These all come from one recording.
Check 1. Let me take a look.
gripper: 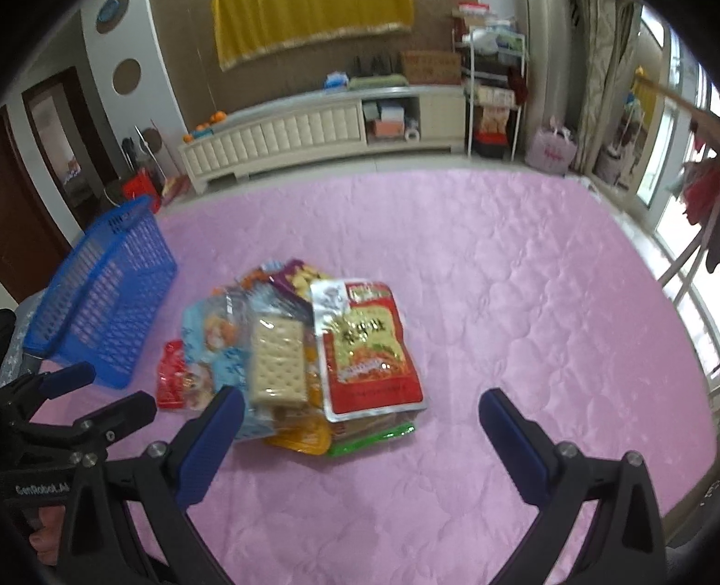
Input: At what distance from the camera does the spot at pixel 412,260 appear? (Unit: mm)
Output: Looking through the camera, the spot at pixel 412,260 is about 339 millimetres away.
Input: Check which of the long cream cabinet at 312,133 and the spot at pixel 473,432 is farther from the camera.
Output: Looking at the long cream cabinet at 312,133 and the spot at pixel 473,432, the one further back is the long cream cabinet at 312,133.
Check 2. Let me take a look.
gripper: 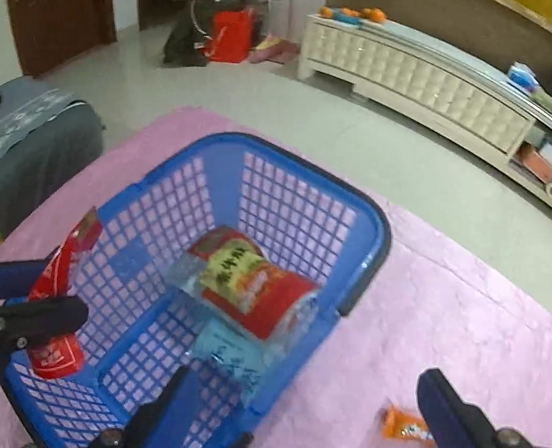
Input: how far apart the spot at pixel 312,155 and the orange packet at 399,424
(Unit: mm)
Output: As the crow flies, the spot at pixel 312,155 to the orange packet at 399,424 is 1064 millimetres.
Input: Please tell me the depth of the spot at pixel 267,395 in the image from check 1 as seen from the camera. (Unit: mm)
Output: The spot at pixel 267,395 in the image from check 1 appears at a camera distance of 204 millimetres.
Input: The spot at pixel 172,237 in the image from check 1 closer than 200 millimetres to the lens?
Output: no
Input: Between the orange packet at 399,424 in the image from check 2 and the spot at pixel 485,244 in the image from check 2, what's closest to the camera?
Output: For the orange packet at 399,424 in the image from check 2 versus the spot at pixel 485,244 in the image from check 2, closer to the camera is the orange packet at 399,424 in the image from check 2.
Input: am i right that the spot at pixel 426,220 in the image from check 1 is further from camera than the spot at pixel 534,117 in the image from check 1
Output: no
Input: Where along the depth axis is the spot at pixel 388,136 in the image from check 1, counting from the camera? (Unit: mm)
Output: Measured from the camera, the spot at pixel 388,136 in the image from check 1 is 1459 millimetres away.
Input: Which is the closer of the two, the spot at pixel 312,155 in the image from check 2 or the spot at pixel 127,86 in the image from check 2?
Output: Between the spot at pixel 127,86 in the image from check 2 and the spot at pixel 312,155 in the image from check 2, the nearer to the camera turns out to be the spot at pixel 312,155 in the image from check 2.
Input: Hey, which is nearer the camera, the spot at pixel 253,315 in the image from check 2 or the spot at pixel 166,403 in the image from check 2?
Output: Between the spot at pixel 166,403 in the image from check 2 and the spot at pixel 253,315 in the image from check 2, the nearer to the camera turns out to be the spot at pixel 166,403 in the image from check 2.
